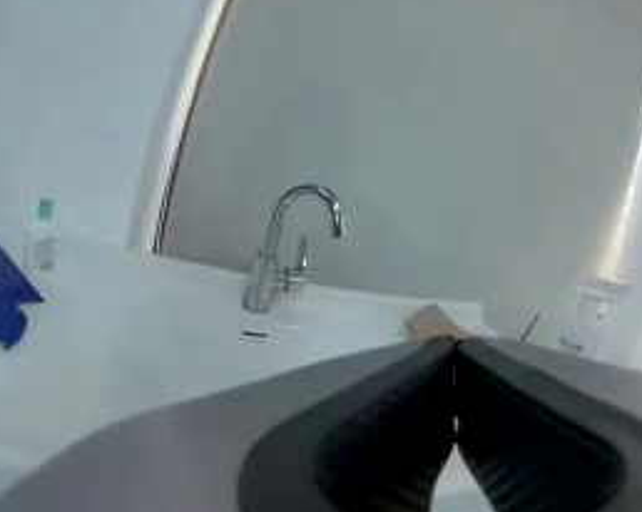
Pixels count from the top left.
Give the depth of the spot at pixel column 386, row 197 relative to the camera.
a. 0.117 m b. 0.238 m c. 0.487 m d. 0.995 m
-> d
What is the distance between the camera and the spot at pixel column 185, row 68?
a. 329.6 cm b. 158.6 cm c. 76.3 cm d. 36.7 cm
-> c
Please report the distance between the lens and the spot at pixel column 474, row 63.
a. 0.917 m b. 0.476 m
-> a
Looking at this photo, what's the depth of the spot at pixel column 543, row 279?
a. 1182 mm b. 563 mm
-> a
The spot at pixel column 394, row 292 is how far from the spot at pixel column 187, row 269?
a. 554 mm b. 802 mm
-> a
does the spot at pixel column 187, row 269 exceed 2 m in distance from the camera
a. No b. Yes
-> a
